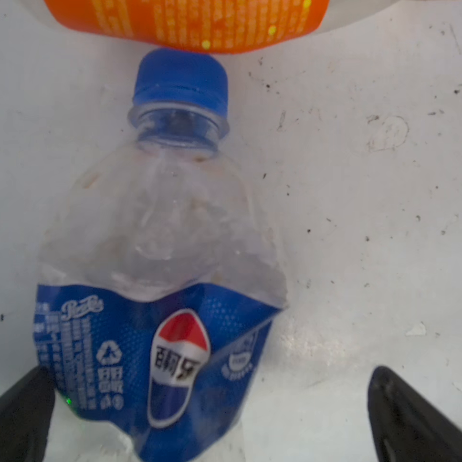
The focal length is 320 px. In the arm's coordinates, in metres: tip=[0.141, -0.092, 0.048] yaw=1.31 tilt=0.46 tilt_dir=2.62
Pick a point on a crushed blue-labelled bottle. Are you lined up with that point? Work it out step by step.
Crushed blue-labelled bottle: pixel (163, 280)
Where the gripper would land: (211, 389)
Offset right in the image: about -0.012 m
Offset up in the image: about 0.031 m
Image right, in the arm's axes = (cos(yaw), sin(yaw)) = (cos(1.31), sin(1.31)) = (0.258, 0.966)
Image up, in the arm's axes = (-sin(yaw), cos(yaw)) = (-0.966, 0.258)
Move = offset right * image right + offset up * image up = -0.012 * (0.258, 0.966) + 0.031 * (-0.966, 0.258) = (-0.033, -0.004) m
Target = tip + move = (0.141, -0.092) + (-0.033, -0.004) = (0.108, -0.096) m
Distance to move = sqrt((-0.033)^2 + (-0.004)^2) = 0.033 m
Lined up (within 0.02 m)? 0.033 >= 0.02, so no
